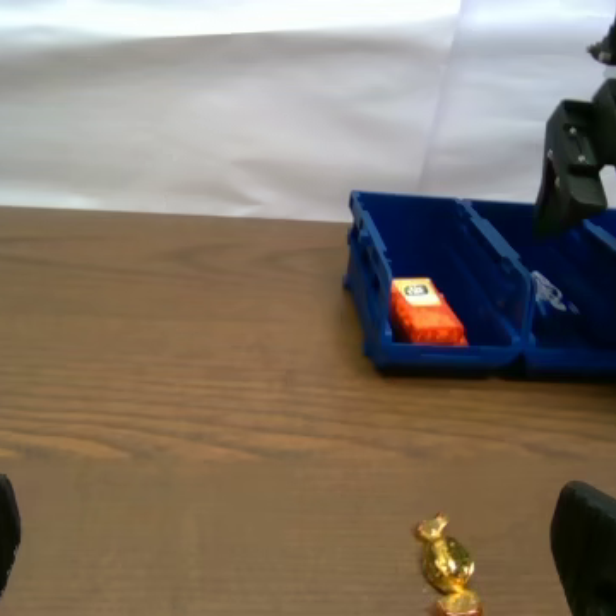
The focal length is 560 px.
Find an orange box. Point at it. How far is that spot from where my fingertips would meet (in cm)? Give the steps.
Where the fingertips would meet: at (275, 514), depth ≈ 9.6 cm
Orange box: at (425, 319), depth ≈ 38.2 cm
Forward = object depth - fingertip depth = 38.2 - 9.6 = 28.6 cm
Right of the fingertips ≈ 10.4 cm
Down from the fingertips ≈ -2.9 cm
Straight-line distance = √(forward² + right² + down²) = √(28.6² + 10.4² + (-2.9)²) = 30.6 cm
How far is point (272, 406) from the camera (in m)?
0.36
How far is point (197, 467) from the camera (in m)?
0.32
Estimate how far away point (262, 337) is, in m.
0.42
